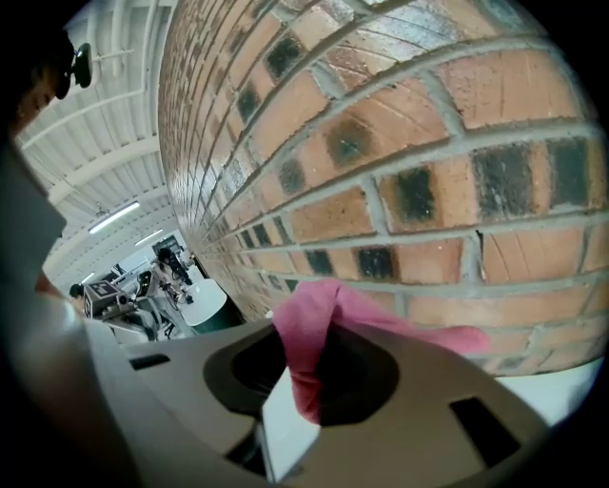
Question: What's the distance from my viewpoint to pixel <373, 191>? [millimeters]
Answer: About 111 millimeters.

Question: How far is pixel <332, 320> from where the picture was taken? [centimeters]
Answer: About 9.1 centimeters.

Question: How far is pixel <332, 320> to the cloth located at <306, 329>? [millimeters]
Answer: About 19 millimeters.

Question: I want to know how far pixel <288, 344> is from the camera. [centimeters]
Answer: About 8.2 centimeters.

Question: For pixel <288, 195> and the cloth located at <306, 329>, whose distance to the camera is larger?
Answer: Pixel <288, 195>.

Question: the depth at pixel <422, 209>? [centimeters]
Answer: About 9.2 centimeters.

